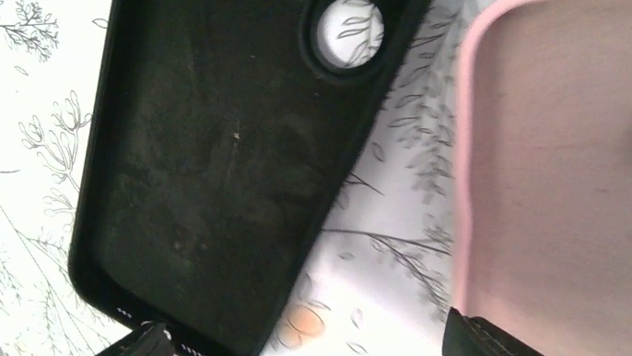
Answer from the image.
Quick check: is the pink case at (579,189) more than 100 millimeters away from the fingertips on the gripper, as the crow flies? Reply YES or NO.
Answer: NO
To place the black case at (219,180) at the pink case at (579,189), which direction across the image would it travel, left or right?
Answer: right
